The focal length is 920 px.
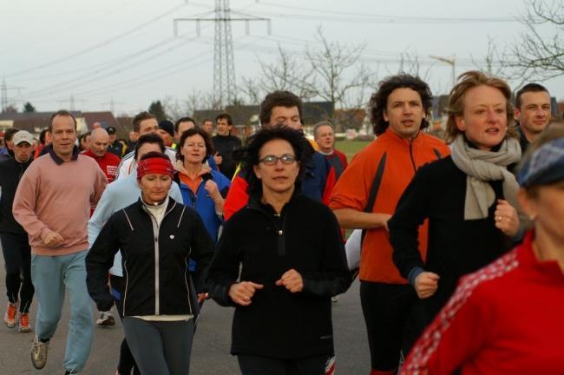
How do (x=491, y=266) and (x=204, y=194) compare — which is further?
(x=204, y=194)

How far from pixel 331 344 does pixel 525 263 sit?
2315mm

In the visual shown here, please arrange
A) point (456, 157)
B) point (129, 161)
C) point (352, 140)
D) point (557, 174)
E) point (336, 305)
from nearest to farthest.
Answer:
point (557, 174) < point (456, 157) < point (129, 161) < point (336, 305) < point (352, 140)

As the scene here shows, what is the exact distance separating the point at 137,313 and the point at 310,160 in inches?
59.5

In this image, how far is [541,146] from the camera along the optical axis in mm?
2426

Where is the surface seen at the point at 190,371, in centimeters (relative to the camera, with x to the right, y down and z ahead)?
(-79, 158, 788)

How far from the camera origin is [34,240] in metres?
7.86

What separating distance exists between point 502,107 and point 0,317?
25.4 feet

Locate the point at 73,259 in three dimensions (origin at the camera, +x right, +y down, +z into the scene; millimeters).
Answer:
(-1783, 611, 7828)

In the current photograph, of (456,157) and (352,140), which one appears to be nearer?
(456,157)

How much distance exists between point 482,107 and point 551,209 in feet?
6.76

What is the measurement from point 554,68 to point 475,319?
13116 millimetres

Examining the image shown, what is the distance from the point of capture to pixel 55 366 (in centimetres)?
822

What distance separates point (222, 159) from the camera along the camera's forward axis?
14148 millimetres

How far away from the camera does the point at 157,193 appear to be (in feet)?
19.0

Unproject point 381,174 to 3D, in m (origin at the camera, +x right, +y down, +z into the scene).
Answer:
(0.59, -0.08, 5.43)

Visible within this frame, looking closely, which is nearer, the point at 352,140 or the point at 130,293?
the point at 130,293

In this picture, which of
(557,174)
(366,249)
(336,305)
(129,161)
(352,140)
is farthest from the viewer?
(352,140)

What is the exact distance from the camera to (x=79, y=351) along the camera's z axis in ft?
24.0

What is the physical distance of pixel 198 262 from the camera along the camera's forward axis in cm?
588

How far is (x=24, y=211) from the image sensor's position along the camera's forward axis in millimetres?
7770

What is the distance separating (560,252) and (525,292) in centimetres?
14

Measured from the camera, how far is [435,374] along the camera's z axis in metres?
2.67
